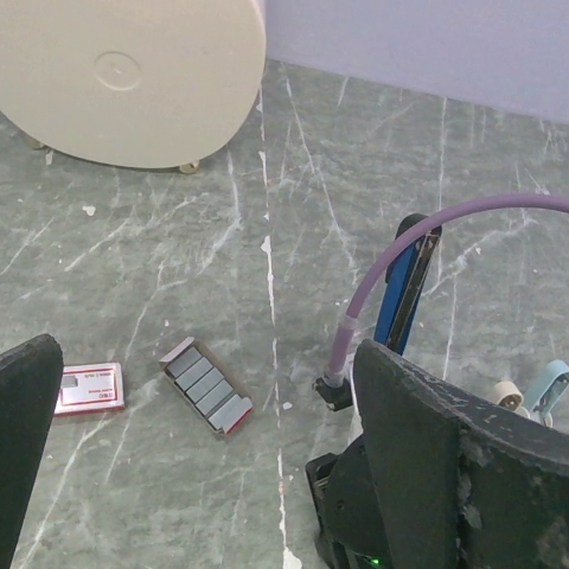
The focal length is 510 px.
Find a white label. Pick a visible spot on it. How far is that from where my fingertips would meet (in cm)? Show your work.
Where the fingertips would meet: pixel (205, 347), depth ~ 14.9 cm
White label: pixel (90, 389), depth ~ 40.1 cm
Ahead = object depth - fingertip depth = 40.1 - 14.9 = 25.2 cm
Right of the fingertips ~ -10.0 cm
Down from the fingertips ~ 6.2 cm
Distance = sqrt(ahead**2 + right**2 + down**2) = sqrt(25.2**2 + (-10.0)**2 + 6.2**2) = 27.8 cm
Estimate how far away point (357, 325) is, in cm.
50.8
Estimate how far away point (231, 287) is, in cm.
49.3
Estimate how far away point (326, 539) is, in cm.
36.3
